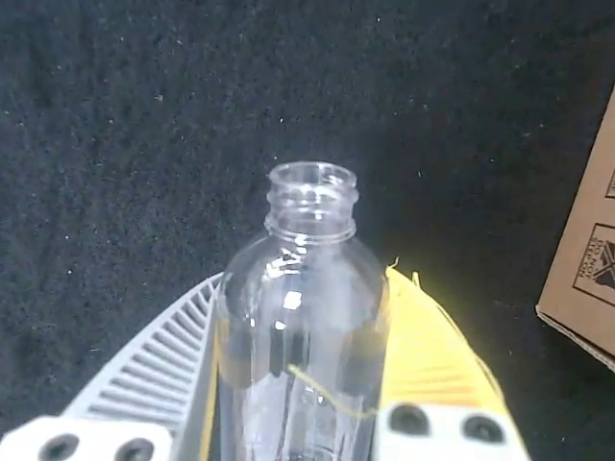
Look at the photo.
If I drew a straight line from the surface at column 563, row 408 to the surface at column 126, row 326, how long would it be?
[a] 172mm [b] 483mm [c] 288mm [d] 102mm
[a] 172mm
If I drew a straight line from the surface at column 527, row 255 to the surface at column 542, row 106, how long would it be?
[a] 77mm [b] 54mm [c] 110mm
[b] 54mm
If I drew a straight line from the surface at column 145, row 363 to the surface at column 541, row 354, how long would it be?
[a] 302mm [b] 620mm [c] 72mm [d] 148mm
[d] 148mm
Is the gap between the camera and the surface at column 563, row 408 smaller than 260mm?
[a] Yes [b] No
[a] Yes
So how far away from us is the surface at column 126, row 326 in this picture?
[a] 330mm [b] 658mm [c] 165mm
[c] 165mm
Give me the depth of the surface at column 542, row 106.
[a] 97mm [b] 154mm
[b] 154mm
